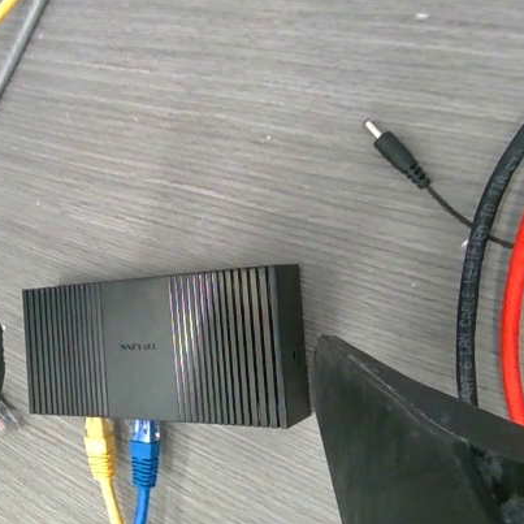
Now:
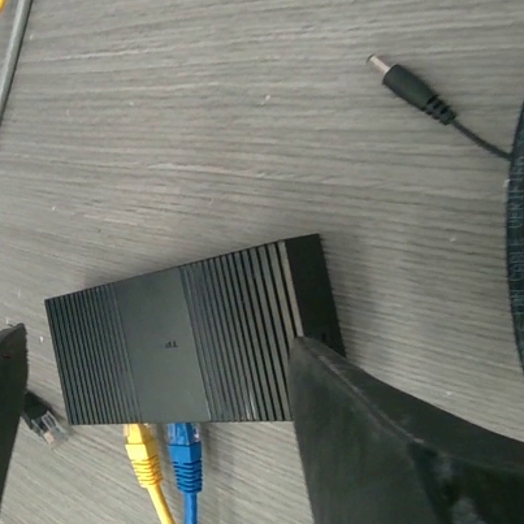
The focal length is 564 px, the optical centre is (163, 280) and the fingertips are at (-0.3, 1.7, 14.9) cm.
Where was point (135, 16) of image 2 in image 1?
[152, 39]
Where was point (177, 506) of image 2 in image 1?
[125, 501]
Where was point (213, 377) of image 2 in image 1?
[188, 381]
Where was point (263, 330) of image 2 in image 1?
[242, 343]
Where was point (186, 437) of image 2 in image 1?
[148, 435]
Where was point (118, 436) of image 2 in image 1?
[73, 429]
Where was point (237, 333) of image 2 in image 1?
[217, 343]
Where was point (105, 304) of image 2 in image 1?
[88, 302]
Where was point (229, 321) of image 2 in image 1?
[211, 331]
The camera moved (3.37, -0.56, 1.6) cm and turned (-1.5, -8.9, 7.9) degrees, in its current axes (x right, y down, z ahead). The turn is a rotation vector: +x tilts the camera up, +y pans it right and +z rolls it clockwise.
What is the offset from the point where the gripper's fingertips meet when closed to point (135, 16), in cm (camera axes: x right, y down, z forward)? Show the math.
Same point in image 1: (152, 39)
Lens distortion: small
Without the rotation = (152, 39) rotated by (1.5, 8.9, -7.9) degrees = (205, 18)
Disparity in x = 205 - 135 = 70 px
Pixels from centre = 205 - 163 = 42 px
Depth = (focal length * move right - pixels from centre * move ahead) / disparity = (564 * 3.37 - 42 * 1.6) / 70 = (1900.68 - 67.2) / 70 = 1833.48 / 70 = 26.2 cm
Right of the camera = (x - centre x) * depth / focal length = (135 - 163) * 26.2 / 564 = -1.3 cm
Down from the camera = (y - centre y) * depth / focal length = (16 - 280) * 26.2 / 564 = -12.3 cm
Offset = (right, down, depth) - fingertips = (-1.3, -12.3, 26.2) - (-0.3, 1.7, 14.9) = (-1.0, -14.0, 11.3) cm
Between the fingers? no
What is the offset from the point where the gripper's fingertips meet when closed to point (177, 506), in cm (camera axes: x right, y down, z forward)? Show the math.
Same point in image 1: (125, 501)
Lens distortion: small
Without the rotation = (125, 501) rotated by (1.5, 8.9, -7.9) degrees = (242, 482)
Disparity in x = 242 - 177 = 65 px
Pixels from centre = 242 - 163 = 79 px
Depth = (focal length * move right - pixels from centre * move ahead) / disparity = (564 * 3.37 - 79 * 1.6) / 65 = (1900.68 - 126.4) / 65 = 1774.28 / 65 = 27.3 cm
Right of the camera = (x - centre x) * depth / focal length = (177 - 163) * 27.3 / 564 = 0.7 cm
Down from the camera = (y - centre y) * depth / focal length = (506 - 280) * 27.3 / 564 = 10.9 cm
Offset = (right, down, depth) - fingertips = (0.7, 10.9, 27.3) - (-0.3, 1.7, 14.9) = (1.0, 9.2, 12.4) cm
Between the fingers? no
